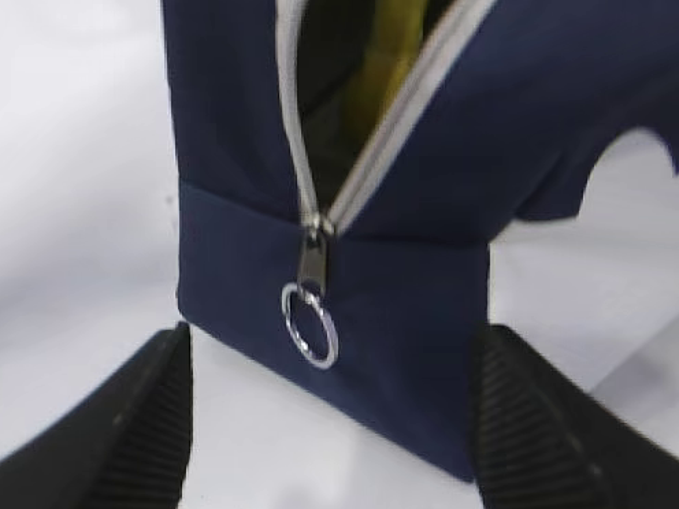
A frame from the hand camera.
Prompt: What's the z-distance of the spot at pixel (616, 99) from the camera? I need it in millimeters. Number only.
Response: 169

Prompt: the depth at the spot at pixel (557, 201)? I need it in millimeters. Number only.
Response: 203

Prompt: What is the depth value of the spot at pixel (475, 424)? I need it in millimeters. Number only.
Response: 116

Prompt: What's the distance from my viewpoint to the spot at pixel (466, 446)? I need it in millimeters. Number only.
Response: 242

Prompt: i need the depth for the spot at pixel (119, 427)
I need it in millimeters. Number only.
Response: 85

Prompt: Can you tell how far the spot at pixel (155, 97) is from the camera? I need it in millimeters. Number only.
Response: 451

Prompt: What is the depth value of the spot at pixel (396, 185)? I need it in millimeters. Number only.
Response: 188

